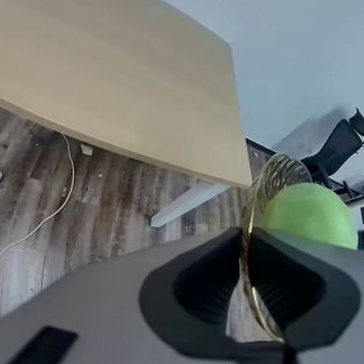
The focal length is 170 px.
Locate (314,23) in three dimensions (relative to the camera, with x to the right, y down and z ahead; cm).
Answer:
(77.4, -99.2, 58.2)

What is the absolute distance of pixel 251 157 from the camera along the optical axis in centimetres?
172.4

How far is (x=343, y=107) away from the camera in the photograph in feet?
3.595

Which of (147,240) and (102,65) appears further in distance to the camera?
(147,240)

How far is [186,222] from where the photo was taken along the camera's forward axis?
1.169 metres

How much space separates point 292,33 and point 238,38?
0.375 meters

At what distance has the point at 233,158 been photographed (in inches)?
18.37

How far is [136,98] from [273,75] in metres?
1.149

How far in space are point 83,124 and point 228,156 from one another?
343 mm

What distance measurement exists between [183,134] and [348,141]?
5.380 ft

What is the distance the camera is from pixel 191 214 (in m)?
1.207

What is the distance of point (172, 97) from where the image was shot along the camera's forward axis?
17.54 inches

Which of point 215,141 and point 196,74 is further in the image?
point 196,74

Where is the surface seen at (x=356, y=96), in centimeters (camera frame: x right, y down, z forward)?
(159.0, -74.6, 94.4)

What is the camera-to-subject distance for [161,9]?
2.059 feet

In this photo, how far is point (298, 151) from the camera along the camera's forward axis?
180.9cm

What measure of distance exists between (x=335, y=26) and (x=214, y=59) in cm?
94.3

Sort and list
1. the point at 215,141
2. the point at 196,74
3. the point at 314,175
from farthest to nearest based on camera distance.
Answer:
1. the point at 314,175
2. the point at 196,74
3. the point at 215,141

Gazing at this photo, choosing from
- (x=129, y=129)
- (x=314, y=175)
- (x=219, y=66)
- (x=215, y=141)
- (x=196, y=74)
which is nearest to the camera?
(x=129, y=129)

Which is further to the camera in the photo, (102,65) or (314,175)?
(314,175)

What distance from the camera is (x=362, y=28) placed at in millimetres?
451

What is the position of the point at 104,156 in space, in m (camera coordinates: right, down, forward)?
(-0.474, -0.139, 1.087)

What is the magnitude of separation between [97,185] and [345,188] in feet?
6.749
